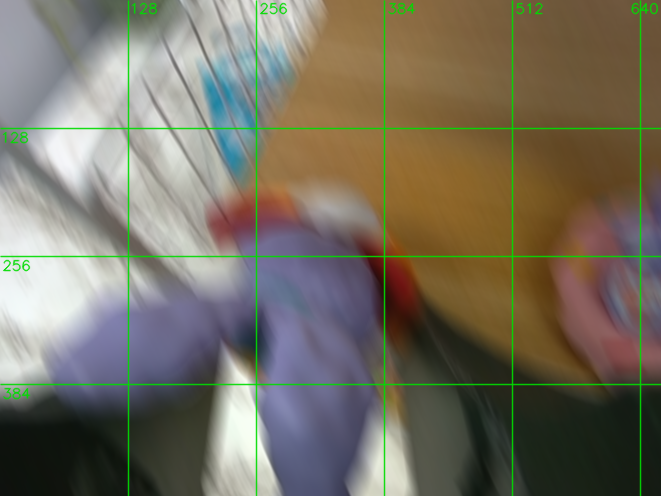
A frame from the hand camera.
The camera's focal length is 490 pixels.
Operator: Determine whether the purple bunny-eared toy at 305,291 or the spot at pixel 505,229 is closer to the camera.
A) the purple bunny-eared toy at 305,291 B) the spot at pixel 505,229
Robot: A
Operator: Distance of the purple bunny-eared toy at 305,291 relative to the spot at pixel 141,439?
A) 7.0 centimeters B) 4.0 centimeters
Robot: B
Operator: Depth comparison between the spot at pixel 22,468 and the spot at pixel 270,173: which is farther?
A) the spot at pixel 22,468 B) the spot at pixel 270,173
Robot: B
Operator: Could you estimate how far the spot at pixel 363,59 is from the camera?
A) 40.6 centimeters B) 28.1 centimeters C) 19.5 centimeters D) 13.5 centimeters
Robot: C
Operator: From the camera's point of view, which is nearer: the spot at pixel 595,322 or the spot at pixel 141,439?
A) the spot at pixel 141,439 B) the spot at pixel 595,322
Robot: A
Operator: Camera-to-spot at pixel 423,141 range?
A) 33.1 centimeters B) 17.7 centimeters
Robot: B
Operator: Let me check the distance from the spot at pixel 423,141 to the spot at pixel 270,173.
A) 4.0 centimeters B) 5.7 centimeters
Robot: B
